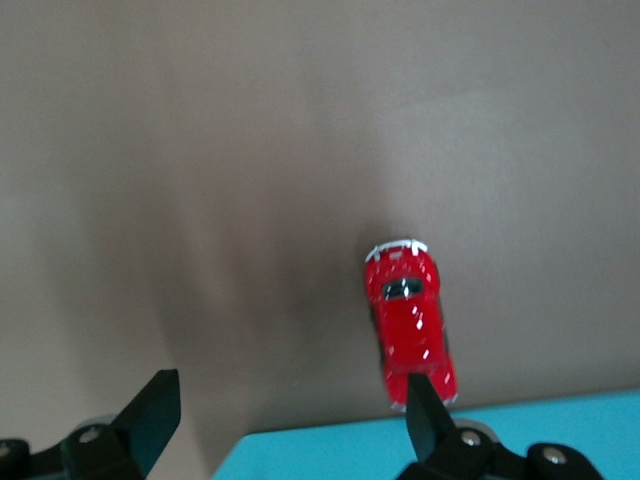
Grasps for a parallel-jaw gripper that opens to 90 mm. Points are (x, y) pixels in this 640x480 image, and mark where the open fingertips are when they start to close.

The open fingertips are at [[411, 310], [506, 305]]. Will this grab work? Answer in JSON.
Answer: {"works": false, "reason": "finger_hits_object"}

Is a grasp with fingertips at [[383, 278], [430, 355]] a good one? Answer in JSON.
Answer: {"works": false, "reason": "too_narrow"}

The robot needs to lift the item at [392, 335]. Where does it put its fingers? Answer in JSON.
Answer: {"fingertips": [[361, 336], [461, 321]]}

